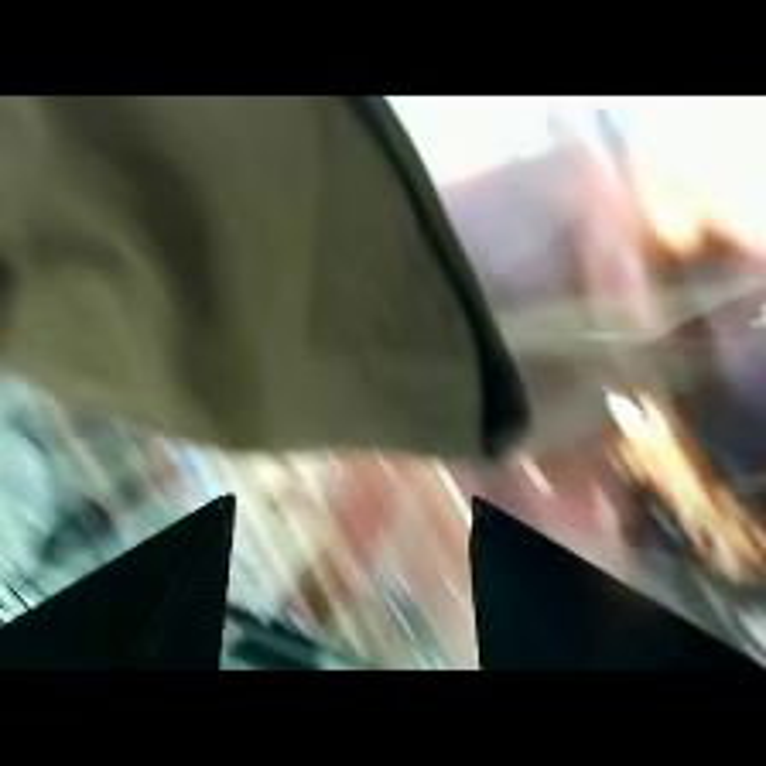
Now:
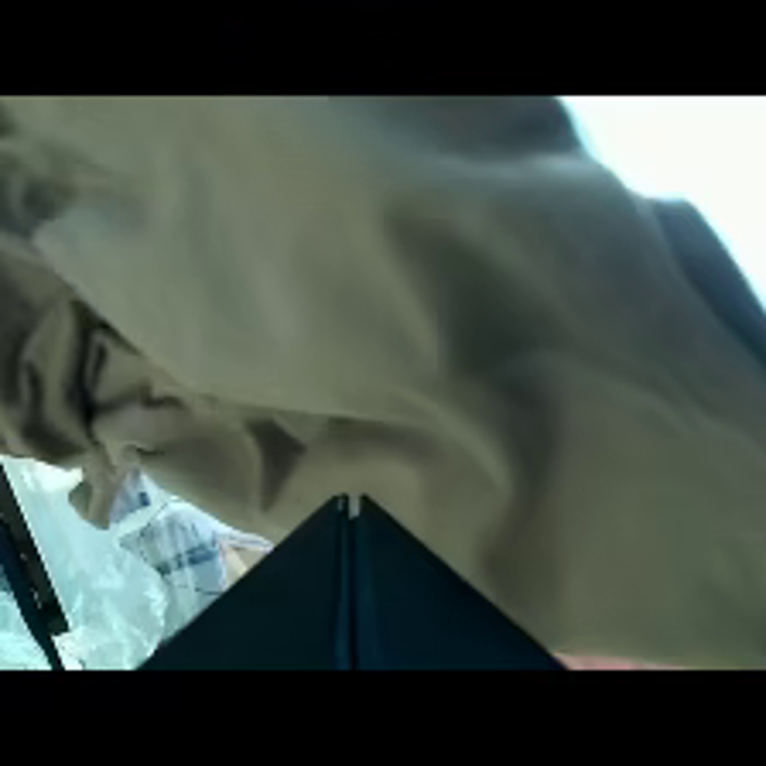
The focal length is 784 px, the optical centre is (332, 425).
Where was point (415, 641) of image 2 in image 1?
on the gripper
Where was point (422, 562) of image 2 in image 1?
on the gripper
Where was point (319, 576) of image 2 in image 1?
on the gripper
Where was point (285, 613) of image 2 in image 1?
on the gripper
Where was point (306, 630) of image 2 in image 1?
on the gripper
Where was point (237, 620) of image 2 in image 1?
on the gripper
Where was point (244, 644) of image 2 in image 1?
on the gripper
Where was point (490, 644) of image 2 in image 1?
on the gripper
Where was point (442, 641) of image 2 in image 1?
on the gripper
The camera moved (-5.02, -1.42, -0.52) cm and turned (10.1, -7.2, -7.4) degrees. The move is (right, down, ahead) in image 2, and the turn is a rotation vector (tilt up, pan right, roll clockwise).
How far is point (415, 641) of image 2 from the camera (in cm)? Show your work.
Match in image 1: it moves with the camera, so can't triangulate
Depth ~ 10.5 cm
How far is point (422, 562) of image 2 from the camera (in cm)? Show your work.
Match in image 1: it moves with the camera, so can't triangulate
Depth ~ 13.0 cm
